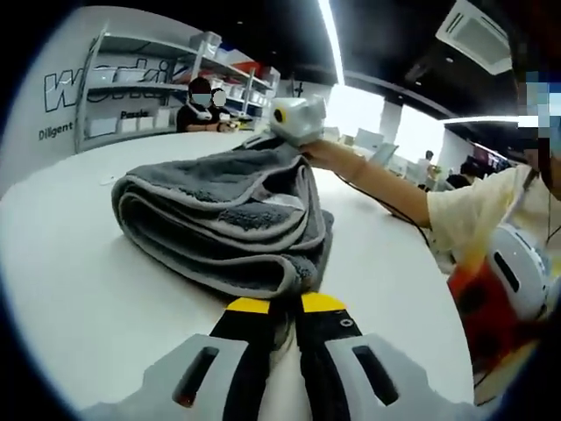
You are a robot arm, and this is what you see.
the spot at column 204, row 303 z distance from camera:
11 cm
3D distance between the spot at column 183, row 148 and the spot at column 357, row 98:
593 cm
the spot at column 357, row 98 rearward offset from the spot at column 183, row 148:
417 cm
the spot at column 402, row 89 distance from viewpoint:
357 cm
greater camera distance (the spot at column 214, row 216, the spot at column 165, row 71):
the spot at column 165, row 71
